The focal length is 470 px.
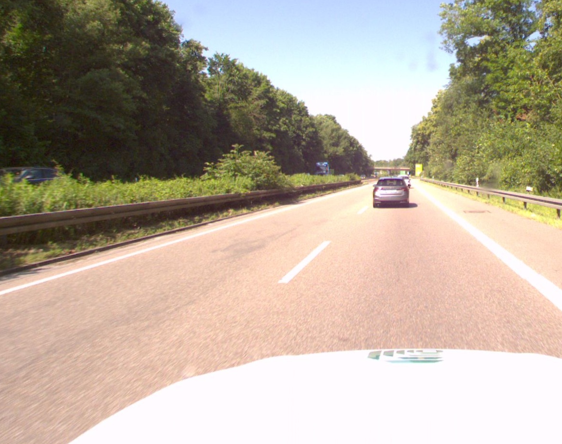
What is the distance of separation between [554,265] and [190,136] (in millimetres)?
51668

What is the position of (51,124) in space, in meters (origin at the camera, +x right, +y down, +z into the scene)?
(-15.09, -6.84, 36.70)

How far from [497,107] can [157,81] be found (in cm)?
3055

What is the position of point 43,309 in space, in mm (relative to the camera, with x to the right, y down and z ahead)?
(-2631, 962, 6486)

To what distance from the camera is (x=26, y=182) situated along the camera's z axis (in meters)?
10.6

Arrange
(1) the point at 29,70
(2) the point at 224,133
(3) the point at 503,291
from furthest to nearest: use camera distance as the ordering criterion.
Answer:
1. (2) the point at 224,133
2. (1) the point at 29,70
3. (3) the point at 503,291

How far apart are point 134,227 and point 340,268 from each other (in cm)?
798

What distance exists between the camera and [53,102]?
3865 cm

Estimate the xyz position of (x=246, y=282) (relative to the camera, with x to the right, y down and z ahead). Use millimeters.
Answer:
(-413, 845, 7252)

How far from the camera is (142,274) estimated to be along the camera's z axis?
8.34 m

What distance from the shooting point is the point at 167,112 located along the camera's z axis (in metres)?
53.7

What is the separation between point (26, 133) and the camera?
34181mm

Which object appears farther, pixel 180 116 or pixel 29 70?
pixel 180 116

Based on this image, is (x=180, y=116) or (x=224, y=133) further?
(x=224, y=133)

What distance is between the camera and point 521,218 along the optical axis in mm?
14481

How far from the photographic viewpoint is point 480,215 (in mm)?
16095

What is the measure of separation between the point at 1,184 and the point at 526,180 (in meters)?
21.0

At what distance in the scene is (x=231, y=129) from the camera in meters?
70.0

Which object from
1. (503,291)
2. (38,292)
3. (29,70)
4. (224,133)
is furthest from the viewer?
(224,133)

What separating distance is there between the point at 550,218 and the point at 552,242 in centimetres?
490

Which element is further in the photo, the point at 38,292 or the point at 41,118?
the point at 41,118

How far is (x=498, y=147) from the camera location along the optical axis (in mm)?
30418

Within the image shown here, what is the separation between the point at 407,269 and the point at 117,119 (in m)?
35.6
